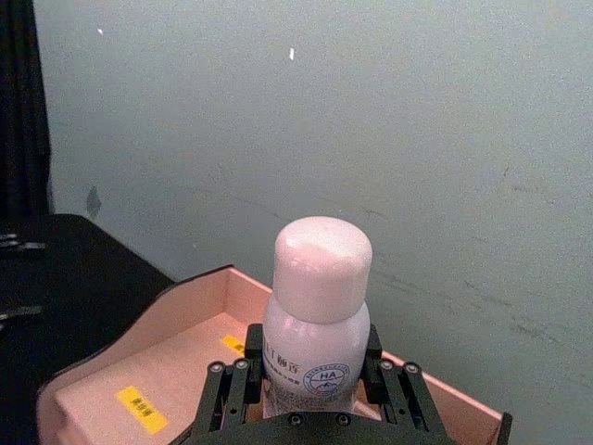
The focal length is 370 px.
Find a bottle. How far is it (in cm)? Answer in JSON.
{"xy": [316, 322], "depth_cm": 12.1}
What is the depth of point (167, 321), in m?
0.34
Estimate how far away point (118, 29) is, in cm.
60.0
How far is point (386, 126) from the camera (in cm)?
34.4
